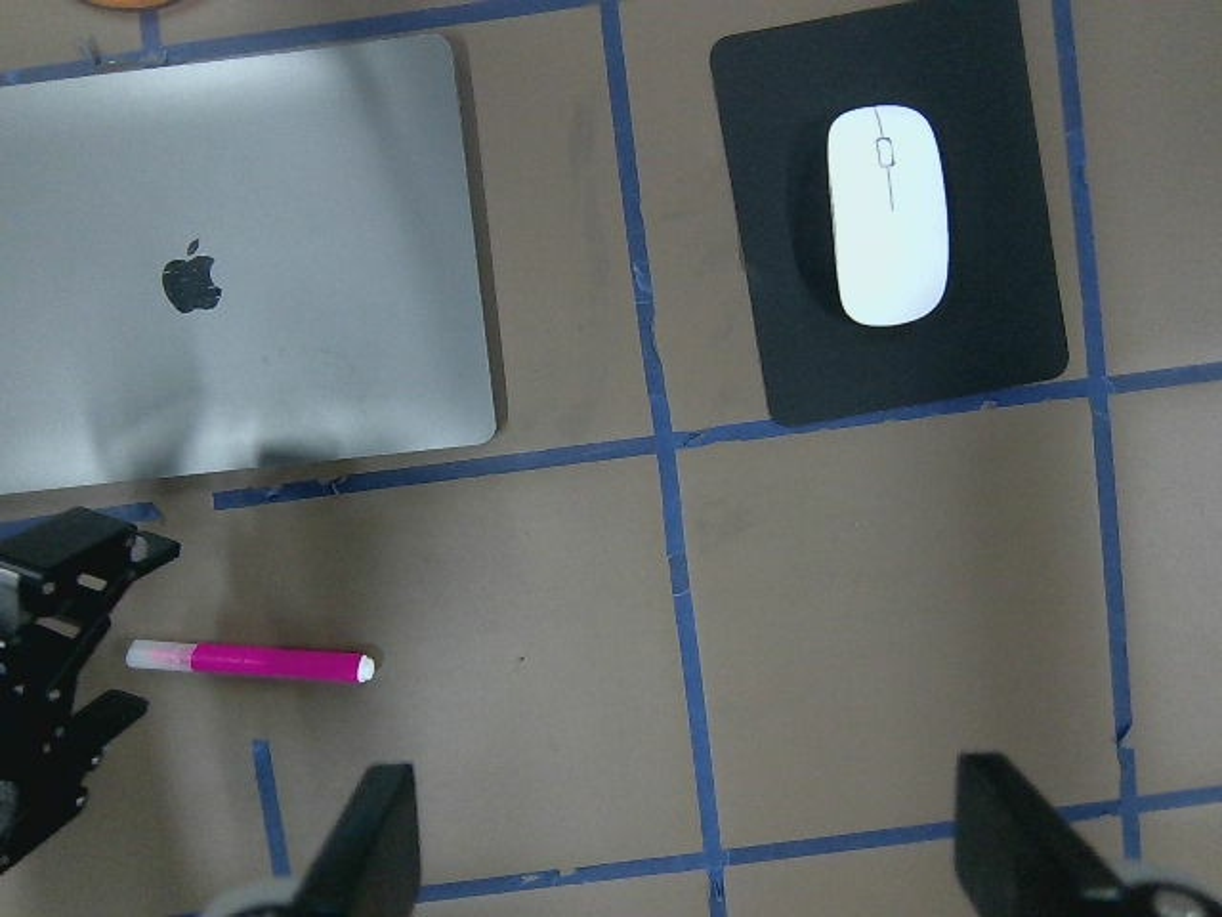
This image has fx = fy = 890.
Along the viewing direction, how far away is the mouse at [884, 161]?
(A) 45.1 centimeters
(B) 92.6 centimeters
(A) 45.1 centimeters
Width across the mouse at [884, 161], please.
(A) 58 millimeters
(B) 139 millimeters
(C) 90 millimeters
(A) 58 millimeters
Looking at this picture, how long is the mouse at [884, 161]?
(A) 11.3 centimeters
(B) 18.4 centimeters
(A) 11.3 centimeters
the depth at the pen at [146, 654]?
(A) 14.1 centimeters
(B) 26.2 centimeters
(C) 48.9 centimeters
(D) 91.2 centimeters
(C) 48.9 centimeters
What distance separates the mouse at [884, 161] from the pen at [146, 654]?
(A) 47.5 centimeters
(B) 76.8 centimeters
(A) 47.5 centimeters
